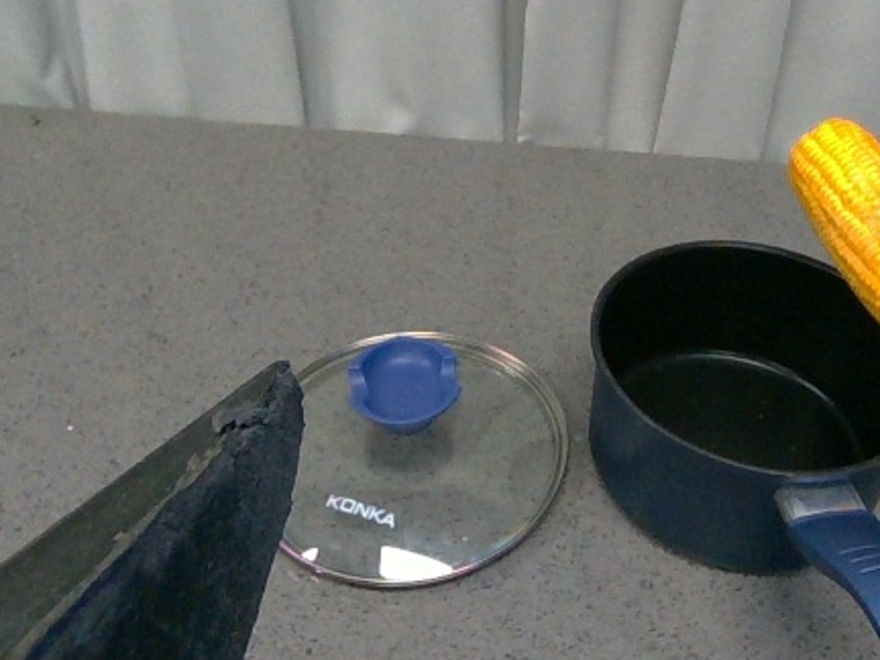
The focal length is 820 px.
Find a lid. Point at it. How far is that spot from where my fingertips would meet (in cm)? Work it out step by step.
Where the fingertips would meet: at (641, 391), depth ≈ 10.2 cm
Lid: at (434, 445), depth ≈ 44.1 cm
Ahead = object depth - fingertip depth = 44.1 - 10.2 = 33.9 cm
Right of the fingertips ≈ -7.8 cm
Down from the fingertips ≈ 9.1 cm
Distance = sqrt(ahead^2 + right^2 + down^2) = sqrt(33.9^2 + (-7.8)^2 + 9.1^2) = 36.0 cm
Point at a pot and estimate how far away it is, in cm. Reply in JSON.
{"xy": [756, 408], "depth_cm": 47.3}
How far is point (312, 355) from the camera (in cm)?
49.7
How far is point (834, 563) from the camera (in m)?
0.291
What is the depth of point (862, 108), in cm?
71.1
